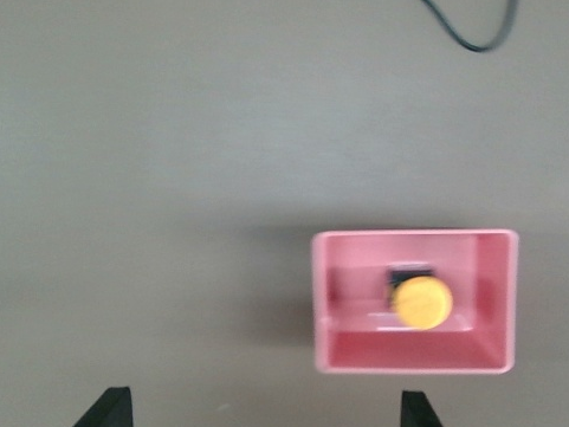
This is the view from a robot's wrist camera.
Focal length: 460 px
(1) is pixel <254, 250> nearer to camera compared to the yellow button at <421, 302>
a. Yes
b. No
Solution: b. No
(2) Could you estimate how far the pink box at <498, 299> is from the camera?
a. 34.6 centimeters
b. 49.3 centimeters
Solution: a. 34.6 centimeters
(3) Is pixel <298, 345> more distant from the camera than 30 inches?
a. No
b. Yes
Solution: a. No
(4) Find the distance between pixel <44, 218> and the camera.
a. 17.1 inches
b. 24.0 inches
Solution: a. 17.1 inches
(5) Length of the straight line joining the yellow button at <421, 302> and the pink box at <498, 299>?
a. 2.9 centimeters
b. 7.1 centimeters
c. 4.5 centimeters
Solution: b. 7.1 centimeters
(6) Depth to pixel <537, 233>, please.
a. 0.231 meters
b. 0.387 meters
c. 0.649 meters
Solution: b. 0.387 meters
